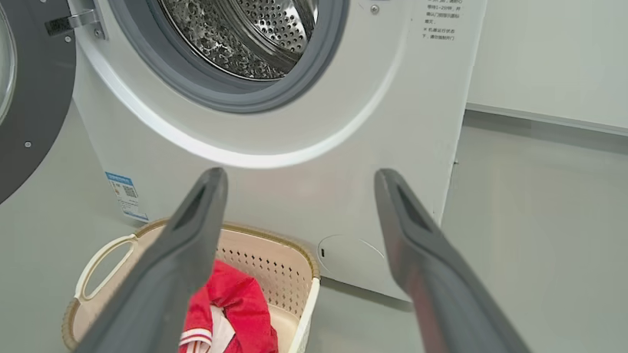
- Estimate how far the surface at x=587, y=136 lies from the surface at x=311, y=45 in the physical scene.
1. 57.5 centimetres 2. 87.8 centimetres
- 2. 87.8 centimetres
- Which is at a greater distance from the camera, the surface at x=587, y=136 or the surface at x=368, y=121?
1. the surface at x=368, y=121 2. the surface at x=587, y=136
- 2. the surface at x=587, y=136
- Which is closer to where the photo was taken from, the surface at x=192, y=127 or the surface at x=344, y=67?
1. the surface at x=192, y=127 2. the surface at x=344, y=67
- 2. the surface at x=344, y=67
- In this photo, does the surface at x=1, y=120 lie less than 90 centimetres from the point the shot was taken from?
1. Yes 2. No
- 1. Yes
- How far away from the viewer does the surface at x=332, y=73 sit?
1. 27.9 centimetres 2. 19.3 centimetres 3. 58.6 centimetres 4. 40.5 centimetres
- 4. 40.5 centimetres
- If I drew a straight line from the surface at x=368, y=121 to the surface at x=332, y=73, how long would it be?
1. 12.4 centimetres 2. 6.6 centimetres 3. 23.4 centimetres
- 2. 6.6 centimetres
